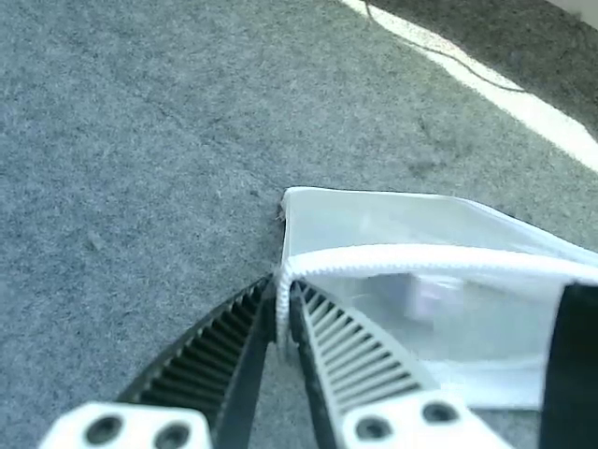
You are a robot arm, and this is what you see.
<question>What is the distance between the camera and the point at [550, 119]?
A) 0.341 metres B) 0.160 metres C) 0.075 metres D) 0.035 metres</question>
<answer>A</answer>
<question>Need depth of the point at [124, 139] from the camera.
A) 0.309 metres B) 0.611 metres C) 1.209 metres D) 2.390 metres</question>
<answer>A</answer>
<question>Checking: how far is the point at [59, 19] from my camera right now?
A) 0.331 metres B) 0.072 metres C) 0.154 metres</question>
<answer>A</answer>
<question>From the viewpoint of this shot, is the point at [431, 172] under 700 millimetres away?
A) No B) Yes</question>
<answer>B</answer>
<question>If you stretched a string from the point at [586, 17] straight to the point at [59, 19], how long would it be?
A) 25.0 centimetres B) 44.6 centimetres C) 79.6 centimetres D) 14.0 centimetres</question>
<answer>B</answer>
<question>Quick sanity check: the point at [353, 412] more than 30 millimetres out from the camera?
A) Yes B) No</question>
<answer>A</answer>
